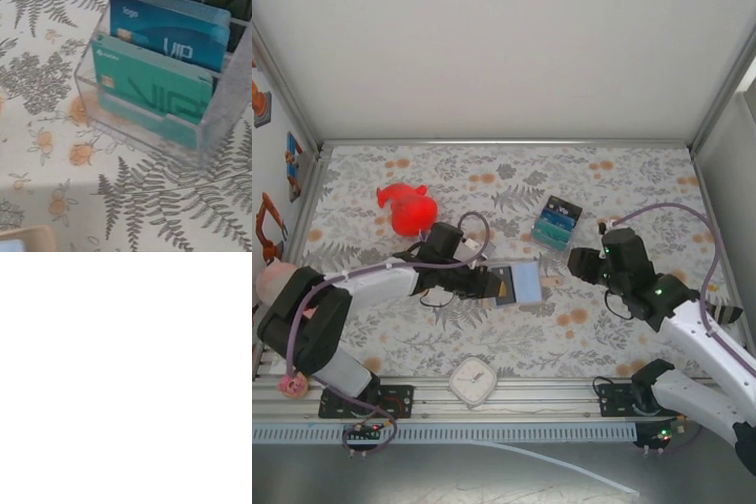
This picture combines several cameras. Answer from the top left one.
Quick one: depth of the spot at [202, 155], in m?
0.259 metres.
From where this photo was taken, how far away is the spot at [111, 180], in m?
0.297 metres.
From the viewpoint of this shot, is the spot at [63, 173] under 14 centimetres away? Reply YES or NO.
NO.
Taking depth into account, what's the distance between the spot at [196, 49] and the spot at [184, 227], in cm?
11.3 centimetres.
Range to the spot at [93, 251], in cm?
27.8 centimetres.
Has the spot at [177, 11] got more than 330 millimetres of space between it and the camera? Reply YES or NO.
NO.
